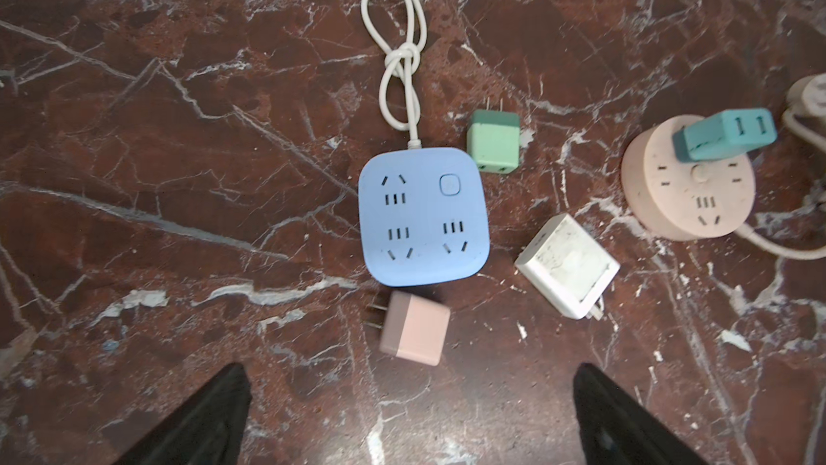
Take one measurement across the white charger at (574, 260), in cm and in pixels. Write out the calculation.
True span: about 5.7 cm
Edge pixels: (542, 294), (595, 240)
Span in pixels = sqrt((595 - 542)^2 + (294 - 240)^2) = 76 px
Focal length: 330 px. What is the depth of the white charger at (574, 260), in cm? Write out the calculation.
Distance = focal length * true span / span in pixels = 330 * 5.7 / 76 = 24.8 cm
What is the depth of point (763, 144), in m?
0.242
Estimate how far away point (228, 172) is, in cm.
27.8
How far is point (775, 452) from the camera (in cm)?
27.0
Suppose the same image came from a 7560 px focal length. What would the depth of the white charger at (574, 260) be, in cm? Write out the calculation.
Distance = focal length * true span / span in pixels = 7560 * 5.7 / 76 = 567.0 cm
